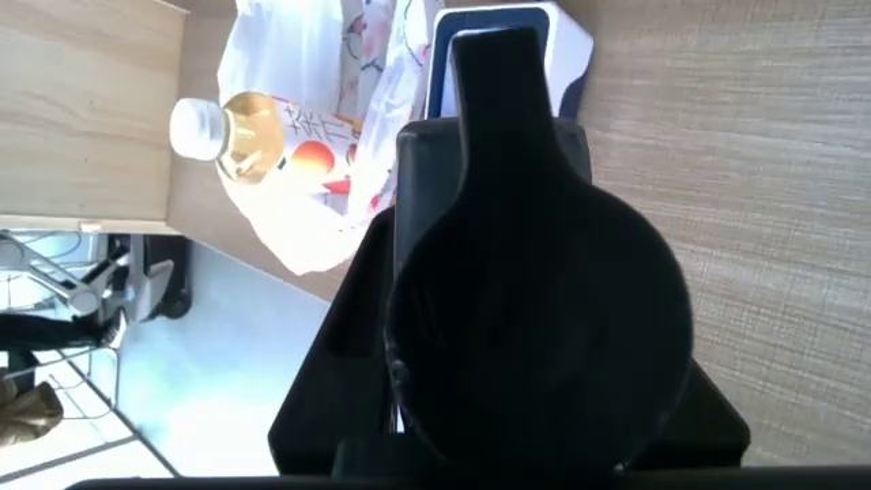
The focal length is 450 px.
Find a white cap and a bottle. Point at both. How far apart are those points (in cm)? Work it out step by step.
White cap: at (198, 124), depth ≈ 29.5 cm
Bottle: at (270, 140), depth ≈ 32.1 cm
Difference in the image plane ≈ 3.9 cm
Depth difference = 32.1 − 29.5 = 2.6 cm
Total distance = √(difference in the image plane² + depth difference²) = √(3.9² + 2.6²) = 4.7 cm
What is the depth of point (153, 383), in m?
2.255
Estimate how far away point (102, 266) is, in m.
2.015
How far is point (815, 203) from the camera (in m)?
0.230
